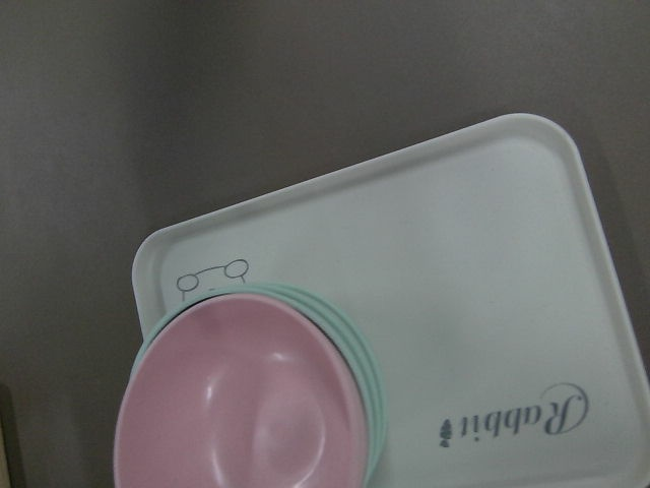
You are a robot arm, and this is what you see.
- camera depth of the point at (59, 382) (centimetres): 38.0
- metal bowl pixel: Can't see any metal bowl
- pink bowl pixel: (239, 408)
